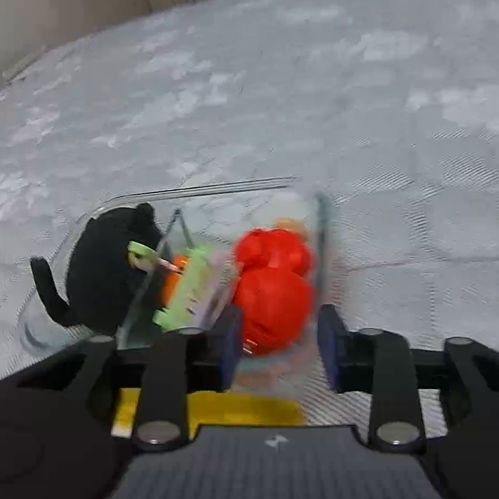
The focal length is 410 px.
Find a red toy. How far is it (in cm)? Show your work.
Position in the image: (273, 280)
Opposite edges: (234, 291), (312, 286)
Size in the image = sqrt((312 - 234)^2 + (291 - 286)^2) = 78 px
Physical size ≈ 4.3 cm
Depth = focal length * physical size / size in the image = 410 * 4.3 / 78 = 22.6 cm
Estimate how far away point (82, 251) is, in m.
0.24
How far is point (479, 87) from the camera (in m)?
0.40
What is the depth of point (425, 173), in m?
0.32
